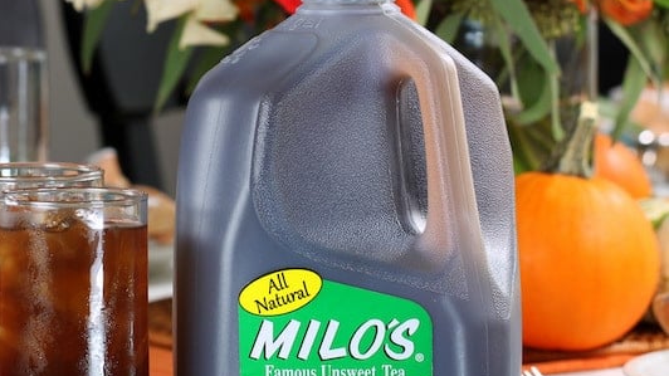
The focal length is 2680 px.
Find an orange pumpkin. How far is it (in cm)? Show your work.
Pixel: (581, 252)
Edge pixels: (586, 106), (589, 347)
Span in pixels = √((589 - 586)² + (347 - 106)²) = 241 px
True span ≈ 14.7 cm
Depth = focal length · true span / span in pixels = 2680 · 14.7 / 241 = 163.5 cm
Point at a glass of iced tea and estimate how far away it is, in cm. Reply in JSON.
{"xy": [68, 359], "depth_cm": 120.4}
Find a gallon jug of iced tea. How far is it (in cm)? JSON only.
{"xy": [345, 267], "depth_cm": 121.5}
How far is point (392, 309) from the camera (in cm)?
121.4
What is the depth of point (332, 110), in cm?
121.3
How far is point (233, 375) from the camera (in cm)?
122.8
